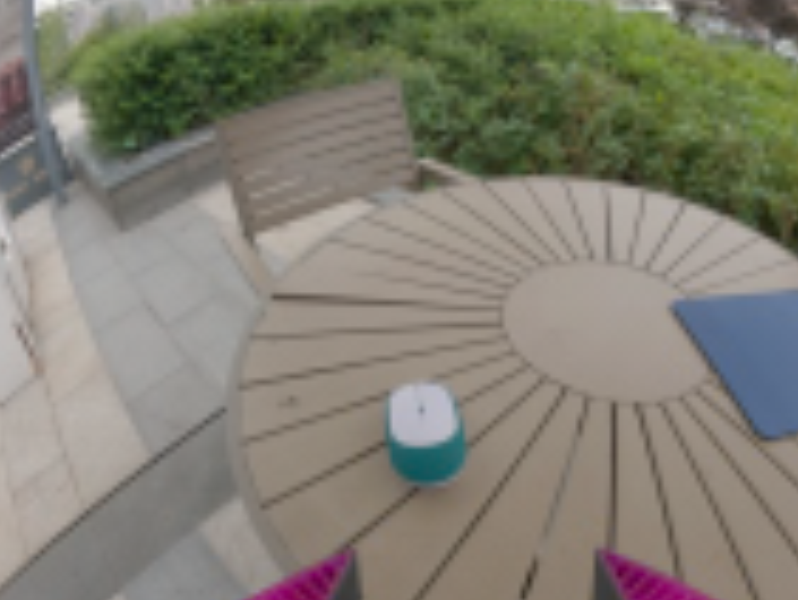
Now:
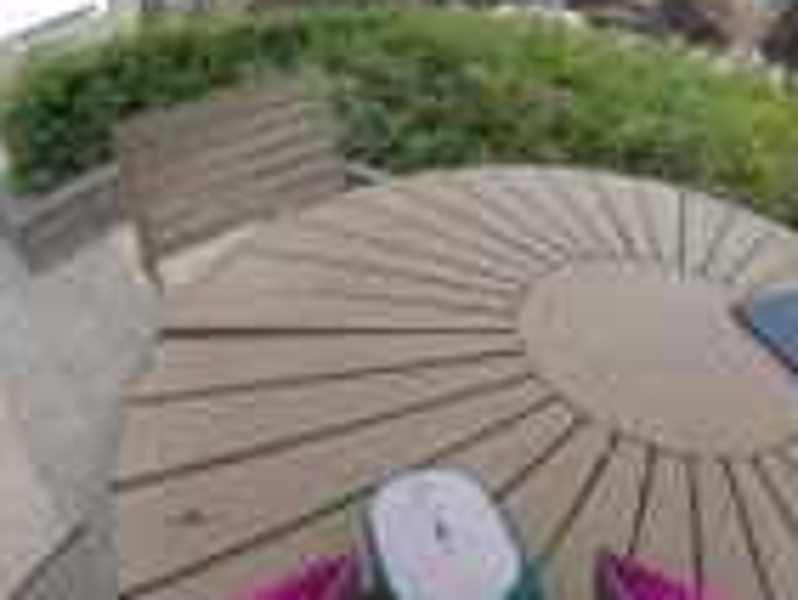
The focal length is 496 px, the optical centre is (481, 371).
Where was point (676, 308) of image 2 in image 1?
[624, 301]
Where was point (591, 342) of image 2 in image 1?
[550, 321]
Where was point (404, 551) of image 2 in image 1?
[399, 418]
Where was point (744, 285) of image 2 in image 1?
[695, 287]
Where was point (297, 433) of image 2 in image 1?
[356, 361]
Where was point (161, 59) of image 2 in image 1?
[246, 36]
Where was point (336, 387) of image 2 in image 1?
[383, 337]
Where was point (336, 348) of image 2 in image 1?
[386, 314]
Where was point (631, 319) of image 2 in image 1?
[585, 307]
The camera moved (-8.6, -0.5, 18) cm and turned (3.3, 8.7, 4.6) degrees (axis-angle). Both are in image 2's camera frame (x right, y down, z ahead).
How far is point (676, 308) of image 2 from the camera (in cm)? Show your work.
Same point in image 1: (624, 301)
Lens distortion: too large to triangulate
Estimated depth ≈ 37.6 cm
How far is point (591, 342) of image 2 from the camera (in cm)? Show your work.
Same point in image 1: (550, 321)
Lens distortion: small
With the camera's turn undone = (550, 321) rotated by (-3.3, -8.7, -4.6) degrees = (471, 348)
Parallax in x = 471 - 591 = -120 px
Pixels from centre = 471 - 481 = -10 px
Depth = (focal length * move right - pixels from centre * move ahead) / parallax = (496 * (-8.6) - (-10) * 18) / (-120) = (-4265.6 - (-180)) / (-120) = -4085.6 / (-120) = 34.0 cm
